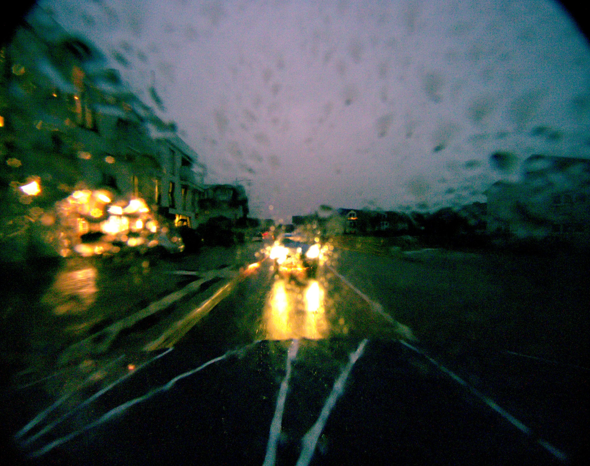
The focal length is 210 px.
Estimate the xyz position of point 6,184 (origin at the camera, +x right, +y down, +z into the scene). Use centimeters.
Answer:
(-886, -157, 635)

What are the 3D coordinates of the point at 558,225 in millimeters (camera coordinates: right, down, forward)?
(23575, -877, 18597)

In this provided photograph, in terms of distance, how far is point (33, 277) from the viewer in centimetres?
648

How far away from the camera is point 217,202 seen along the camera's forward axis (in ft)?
118

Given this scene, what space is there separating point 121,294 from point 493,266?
43.2 ft

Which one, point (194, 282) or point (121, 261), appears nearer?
point (194, 282)

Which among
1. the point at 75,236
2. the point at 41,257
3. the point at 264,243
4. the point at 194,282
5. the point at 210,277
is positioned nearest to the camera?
the point at 194,282

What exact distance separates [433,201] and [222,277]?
16.2m

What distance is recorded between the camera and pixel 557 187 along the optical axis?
66.5 feet

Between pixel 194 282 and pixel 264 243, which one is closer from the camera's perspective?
pixel 194 282

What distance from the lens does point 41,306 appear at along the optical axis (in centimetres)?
415

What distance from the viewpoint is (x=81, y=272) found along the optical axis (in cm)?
722

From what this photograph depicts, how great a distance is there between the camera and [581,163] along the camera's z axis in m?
19.9

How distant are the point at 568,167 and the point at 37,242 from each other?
3873 cm

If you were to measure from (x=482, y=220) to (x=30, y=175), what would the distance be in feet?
160

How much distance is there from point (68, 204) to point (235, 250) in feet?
31.8

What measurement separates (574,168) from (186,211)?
38.2 metres

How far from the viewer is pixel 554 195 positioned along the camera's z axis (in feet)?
67.3

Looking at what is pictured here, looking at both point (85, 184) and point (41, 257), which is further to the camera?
point (85, 184)

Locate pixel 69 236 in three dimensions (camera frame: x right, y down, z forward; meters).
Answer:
(-10.95, 0.07, 10.02)

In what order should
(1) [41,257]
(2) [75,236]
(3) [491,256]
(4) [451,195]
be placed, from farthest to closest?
(4) [451,195]
(3) [491,256]
(2) [75,236]
(1) [41,257]

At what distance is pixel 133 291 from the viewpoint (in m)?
5.26

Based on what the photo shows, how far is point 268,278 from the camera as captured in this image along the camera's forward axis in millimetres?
7777
